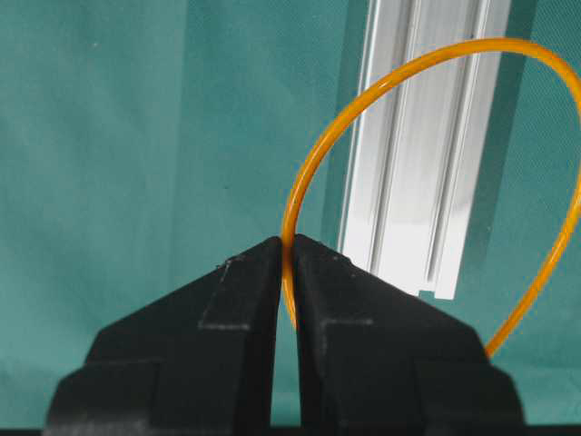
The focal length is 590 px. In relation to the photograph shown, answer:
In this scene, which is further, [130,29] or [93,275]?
[93,275]

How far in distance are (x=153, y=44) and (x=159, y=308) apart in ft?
0.741

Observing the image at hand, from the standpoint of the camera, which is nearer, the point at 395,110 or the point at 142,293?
the point at 395,110

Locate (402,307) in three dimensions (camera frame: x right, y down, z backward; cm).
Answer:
(1.9, 1.3, -9.4)

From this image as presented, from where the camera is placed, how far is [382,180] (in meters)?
0.289

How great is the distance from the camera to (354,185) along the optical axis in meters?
0.289

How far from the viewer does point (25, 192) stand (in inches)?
12.39

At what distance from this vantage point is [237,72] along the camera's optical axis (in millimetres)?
295

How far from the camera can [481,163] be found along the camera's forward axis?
31.4cm

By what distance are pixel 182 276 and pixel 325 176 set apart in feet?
0.330

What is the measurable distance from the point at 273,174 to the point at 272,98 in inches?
1.60

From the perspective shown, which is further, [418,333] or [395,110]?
[395,110]

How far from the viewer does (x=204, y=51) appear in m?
0.291

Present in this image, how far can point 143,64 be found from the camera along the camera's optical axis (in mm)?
292

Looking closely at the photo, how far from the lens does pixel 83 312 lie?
34.4 centimetres

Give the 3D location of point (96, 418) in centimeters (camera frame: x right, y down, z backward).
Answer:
(-2.1, 2.2, -6.6)

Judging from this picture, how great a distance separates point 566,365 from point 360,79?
220mm

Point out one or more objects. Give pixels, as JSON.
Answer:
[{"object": "rubber", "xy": [288, 219]}]
